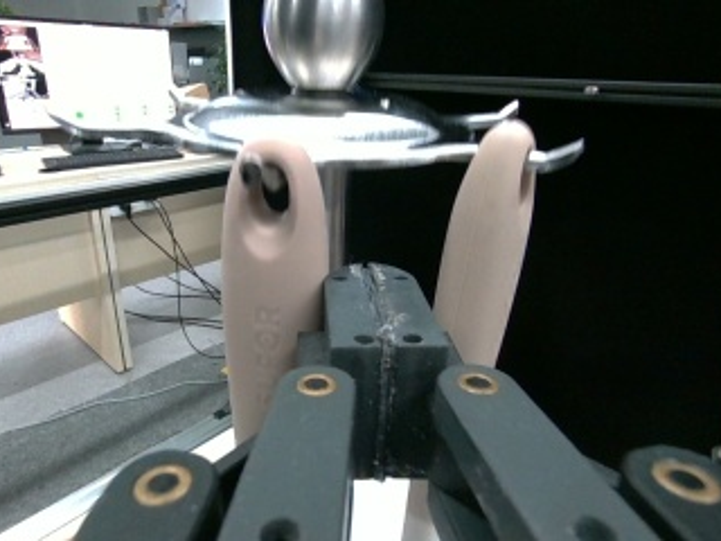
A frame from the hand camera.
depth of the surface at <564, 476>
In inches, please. About 2.2in.
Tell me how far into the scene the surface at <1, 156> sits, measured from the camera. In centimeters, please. About 158.8cm.
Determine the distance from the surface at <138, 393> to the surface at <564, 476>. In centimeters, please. About 180.3cm.
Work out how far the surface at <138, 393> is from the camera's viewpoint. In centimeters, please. About 162.8cm.
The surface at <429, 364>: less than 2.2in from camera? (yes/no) No.
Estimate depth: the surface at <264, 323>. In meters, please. About 0.103m.
